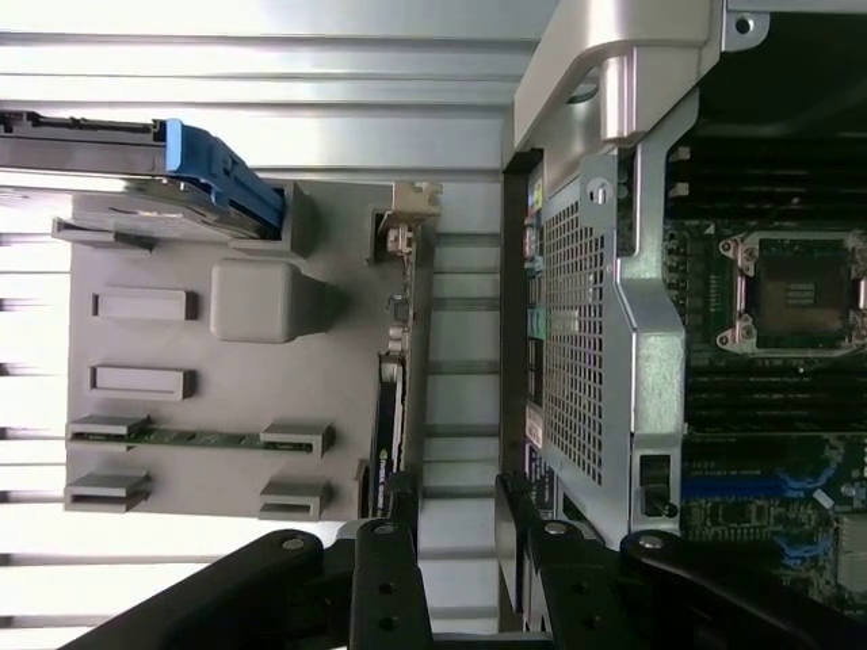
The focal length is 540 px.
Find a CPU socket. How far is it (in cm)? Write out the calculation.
Pixel: (799, 305)
Edge pixels: (791, 233), (791, 355)
Apparent size = 355 - 233 = 122 px
Real size: about 7.3 cm
Depth = focal length * real size / apparent size = 540 * 7.3 / 122 = 32.3 cm
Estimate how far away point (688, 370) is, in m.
0.317
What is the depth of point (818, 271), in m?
0.316
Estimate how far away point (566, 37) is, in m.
0.184
